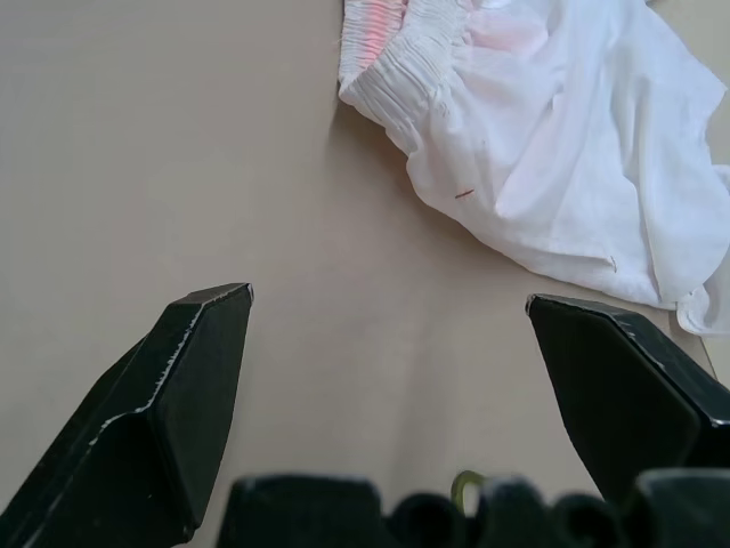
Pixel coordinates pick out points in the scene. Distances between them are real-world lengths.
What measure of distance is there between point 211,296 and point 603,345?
0.222ft

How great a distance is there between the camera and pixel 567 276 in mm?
262

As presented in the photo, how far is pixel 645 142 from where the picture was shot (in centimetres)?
29.0

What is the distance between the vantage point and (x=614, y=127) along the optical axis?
0.981ft

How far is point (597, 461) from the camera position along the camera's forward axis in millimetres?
75

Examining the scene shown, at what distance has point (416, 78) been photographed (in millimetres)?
193

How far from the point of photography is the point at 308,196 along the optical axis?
0.665 ft

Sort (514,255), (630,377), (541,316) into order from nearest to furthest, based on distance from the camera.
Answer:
(630,377) → (541,316) → (514,255)

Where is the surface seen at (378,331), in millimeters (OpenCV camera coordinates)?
(8, 26, 200)

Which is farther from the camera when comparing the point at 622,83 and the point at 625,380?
the point at 622,83

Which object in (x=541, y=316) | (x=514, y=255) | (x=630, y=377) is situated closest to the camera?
(x=630, y=377)

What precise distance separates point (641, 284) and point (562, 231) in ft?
0.27

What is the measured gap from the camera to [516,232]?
0.22 meters

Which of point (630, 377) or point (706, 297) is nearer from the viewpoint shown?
point (630, 377)

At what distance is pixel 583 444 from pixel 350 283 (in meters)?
0.13

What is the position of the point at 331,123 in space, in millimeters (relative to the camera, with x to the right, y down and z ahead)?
(-13, -72, 219)

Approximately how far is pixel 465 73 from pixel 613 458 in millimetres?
181

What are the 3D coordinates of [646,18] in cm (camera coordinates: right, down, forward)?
(20.7, -18.3, 32.3)

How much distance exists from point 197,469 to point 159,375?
0.02 metres

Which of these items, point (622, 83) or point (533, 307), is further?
point (622, 83)

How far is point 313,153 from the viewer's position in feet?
0.69

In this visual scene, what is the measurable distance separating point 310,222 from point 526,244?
0.11m

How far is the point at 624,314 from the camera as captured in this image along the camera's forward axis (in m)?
0.07
